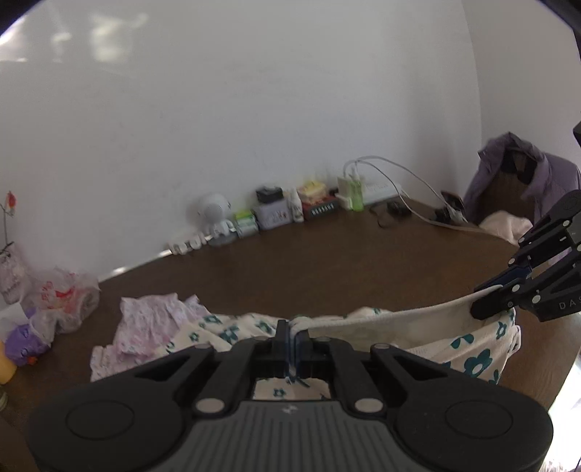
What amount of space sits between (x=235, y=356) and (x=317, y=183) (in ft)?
2.420

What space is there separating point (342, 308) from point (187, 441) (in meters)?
0.381

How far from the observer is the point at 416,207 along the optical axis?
2.265 ft

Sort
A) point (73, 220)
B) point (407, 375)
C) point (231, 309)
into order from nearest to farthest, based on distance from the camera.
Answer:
1. point (407, 375)
2. point (231, 309)
3. point (73, 220)

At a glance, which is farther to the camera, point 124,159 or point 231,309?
point 124,159

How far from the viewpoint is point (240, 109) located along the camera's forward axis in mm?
616

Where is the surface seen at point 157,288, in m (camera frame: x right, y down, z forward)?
(-0.298, 0.055, 0.551)

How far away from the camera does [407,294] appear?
40.7 cm

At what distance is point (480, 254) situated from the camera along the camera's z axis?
0.453 m

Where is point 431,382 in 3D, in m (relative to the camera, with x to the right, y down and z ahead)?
(0.040, 0.034, 0.064)

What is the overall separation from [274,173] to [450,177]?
0.834 meters

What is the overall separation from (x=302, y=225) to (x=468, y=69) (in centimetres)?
115.4

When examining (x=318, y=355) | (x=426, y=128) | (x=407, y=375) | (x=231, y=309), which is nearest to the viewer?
(x=407, y=375)

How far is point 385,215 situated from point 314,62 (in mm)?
490

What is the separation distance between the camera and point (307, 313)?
0.414 meters

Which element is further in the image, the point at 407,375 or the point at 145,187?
the point at 145,187

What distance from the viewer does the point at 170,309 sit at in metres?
0.399

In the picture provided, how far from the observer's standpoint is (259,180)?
28.51 inches

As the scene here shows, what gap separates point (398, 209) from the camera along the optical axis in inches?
26.31

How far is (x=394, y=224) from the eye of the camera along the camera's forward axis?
2.048 ft

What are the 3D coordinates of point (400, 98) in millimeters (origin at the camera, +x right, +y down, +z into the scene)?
(390, -588, 768)

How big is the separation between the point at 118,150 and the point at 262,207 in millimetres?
413

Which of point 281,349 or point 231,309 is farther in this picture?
point 231,309
